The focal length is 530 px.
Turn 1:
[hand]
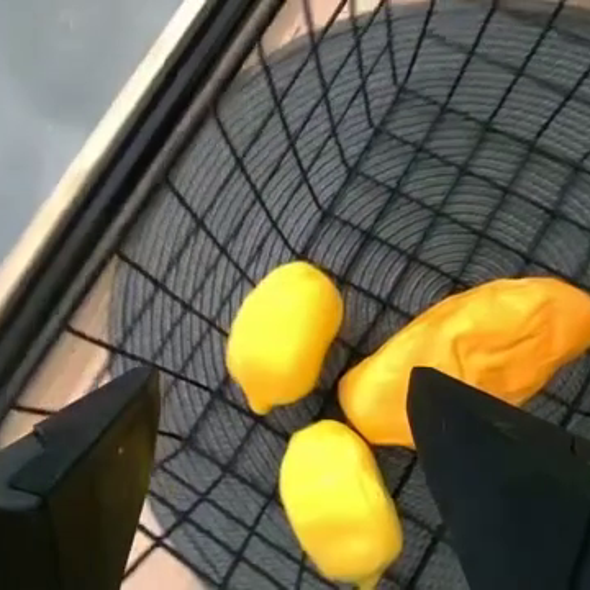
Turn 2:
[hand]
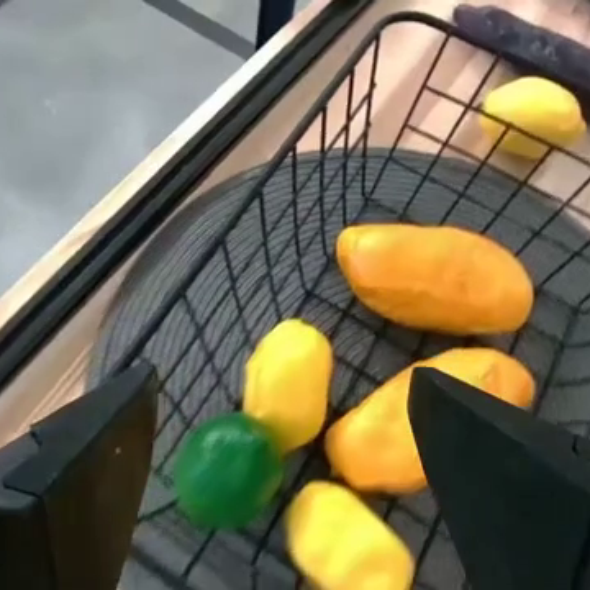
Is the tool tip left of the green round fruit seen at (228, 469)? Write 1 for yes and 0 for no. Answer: 0
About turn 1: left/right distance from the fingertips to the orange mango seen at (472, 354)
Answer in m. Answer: About 0.083 metres to the right, I think.
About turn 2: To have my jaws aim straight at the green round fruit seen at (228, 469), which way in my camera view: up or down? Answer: The gripper should go down.
